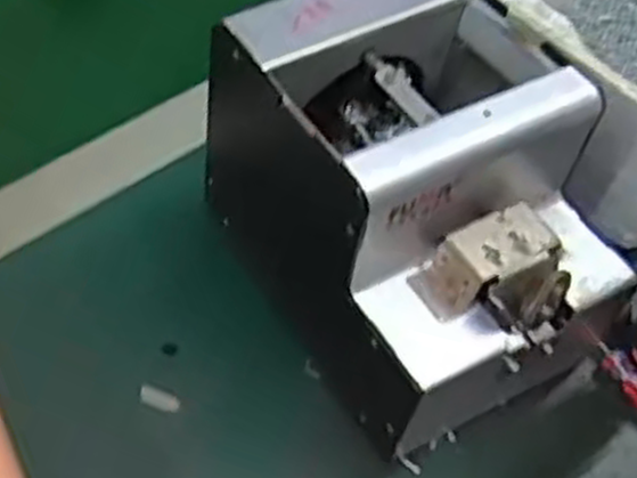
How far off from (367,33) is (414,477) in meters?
0.211

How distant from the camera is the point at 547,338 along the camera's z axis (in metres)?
0.428

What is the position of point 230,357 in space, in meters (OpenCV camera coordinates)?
(-0.048, 0.062, 0.476)

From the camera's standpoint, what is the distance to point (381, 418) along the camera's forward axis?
18.25 inches

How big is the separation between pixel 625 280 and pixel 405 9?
15.8 centimetres

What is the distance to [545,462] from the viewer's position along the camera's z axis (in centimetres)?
46.9

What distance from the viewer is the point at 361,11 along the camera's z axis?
1.396ft

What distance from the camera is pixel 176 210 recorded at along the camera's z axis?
1.644 ft

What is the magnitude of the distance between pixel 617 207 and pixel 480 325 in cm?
16.1

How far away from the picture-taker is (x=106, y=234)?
490 millimetres

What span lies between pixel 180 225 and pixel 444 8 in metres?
0.179

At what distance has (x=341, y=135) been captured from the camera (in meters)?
0.490

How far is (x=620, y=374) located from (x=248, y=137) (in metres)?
0.226

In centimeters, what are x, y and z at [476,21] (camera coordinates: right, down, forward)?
(7.3, -10.6, 45.4)

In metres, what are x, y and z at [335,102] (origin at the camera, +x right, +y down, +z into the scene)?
(0.006, -0.070, 0.464)

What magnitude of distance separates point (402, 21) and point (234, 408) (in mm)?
208

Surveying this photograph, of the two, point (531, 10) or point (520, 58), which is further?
point (531, 10)

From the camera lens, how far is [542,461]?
1.540 ft

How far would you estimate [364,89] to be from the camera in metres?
0.460
